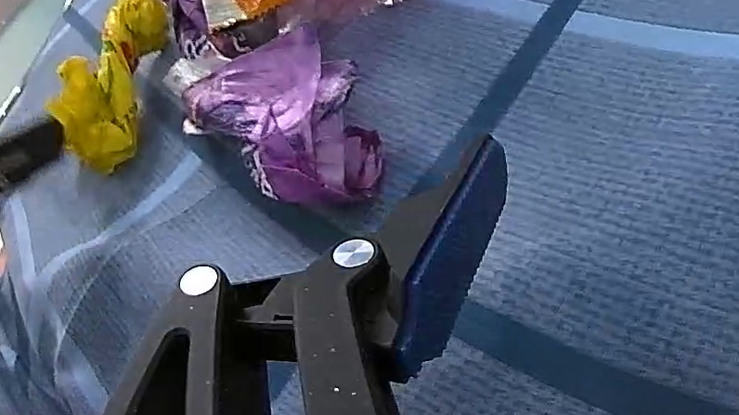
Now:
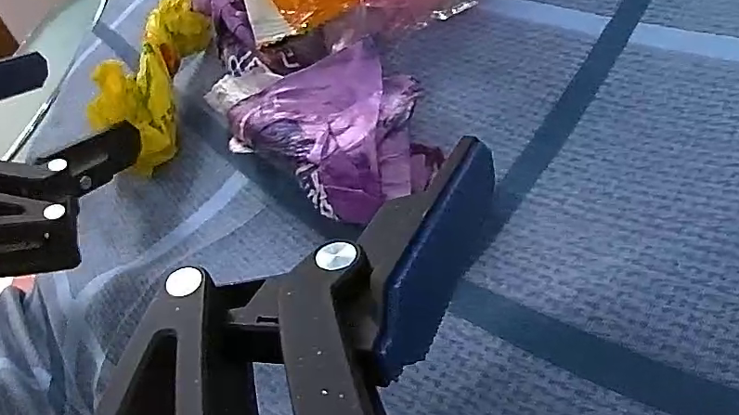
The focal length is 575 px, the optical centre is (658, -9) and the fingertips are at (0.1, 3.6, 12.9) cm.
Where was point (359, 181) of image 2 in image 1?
[295, 161]
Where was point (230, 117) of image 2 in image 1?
[185, 99]
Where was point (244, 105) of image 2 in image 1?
[196, 87]
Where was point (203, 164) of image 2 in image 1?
[161, 147]
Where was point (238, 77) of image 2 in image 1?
[192, 60]
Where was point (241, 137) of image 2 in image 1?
[194, 119]
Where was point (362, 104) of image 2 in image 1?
[302, 87]
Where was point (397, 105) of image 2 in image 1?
[336, 88]
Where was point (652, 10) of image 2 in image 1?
out of view
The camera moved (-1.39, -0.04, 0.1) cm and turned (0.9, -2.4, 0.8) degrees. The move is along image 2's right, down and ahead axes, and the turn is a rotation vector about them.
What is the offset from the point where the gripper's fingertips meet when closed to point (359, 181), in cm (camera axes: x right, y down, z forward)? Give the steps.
Match in image 1: (295, 161)
Lens distortion: too large to triangulate
Estimated depth ≈ 13.2 cm
Right of the camera ≈ -8.0 cm
Down from the camera ≈ 5.0 cm
From the fingertips = (right, down, depth) − fingertips = (-8.0, 5.0, 13.2) − (0.1, 3.6, 12.9) = (-8.1, 1.4, 0.3) cm
Between the fingers? no
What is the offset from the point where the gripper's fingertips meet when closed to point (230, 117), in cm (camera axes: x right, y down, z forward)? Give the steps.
Match in image 1: (185, 99)
Lens distortion: too large to triangulate
Estimated depth ≈ 15.6 cm
Right of the camera ≈ -15.0 cm
Down from the camera ≈ 4.4 cm
From the fingertips = (right, down, depth) − fingertips = (-15.0, 4.4, 15.6) − (0.1, 3.6, 12.9) = (-15.1, 0.8, 2.7) cm
Between the fingers? no
